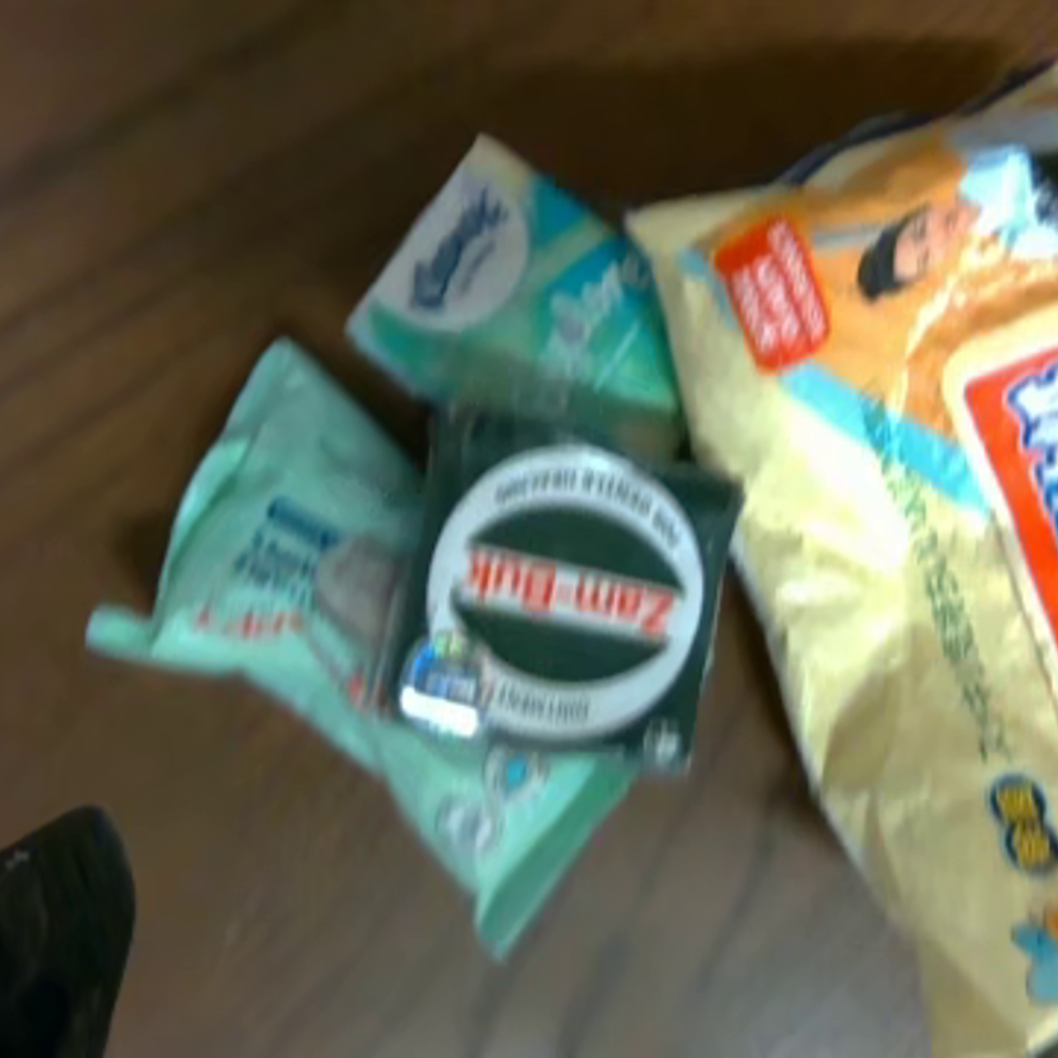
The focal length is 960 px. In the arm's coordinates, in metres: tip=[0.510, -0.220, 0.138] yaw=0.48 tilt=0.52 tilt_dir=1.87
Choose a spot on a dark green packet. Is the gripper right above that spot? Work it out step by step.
Dark green packet: at (559, 601)
Spot straight below the gripper: (546, 743)
Error right in the picture ≈ 0.002 m
Error up in the picture ≈ 0.027 m
Picture right, in the arm's axes = (cos(yaw), sin(yaw)) = (cos(0.48), sin(0.48)) = (0.887, 0.462)
Picture up, in the arm's axes = (-sin(yaw), cos(yaw)) = (-0.462, 0.887)
Move = error right · picture right + error up · picture up = 0.002 · (0.887, 0.462) + 0.027 · (-0.462, 0.887) = (-0.011, 0.025) m
Goal = tip + move = (0.510, -0.220) + (-0.011, 0.025) = (0.499, -0.195) m
Distance to move = √((-0.011)² + 0.025²) = 0.027 m
Lined up (within 0.02 m)? 0.027 ≥ 0.02, so no
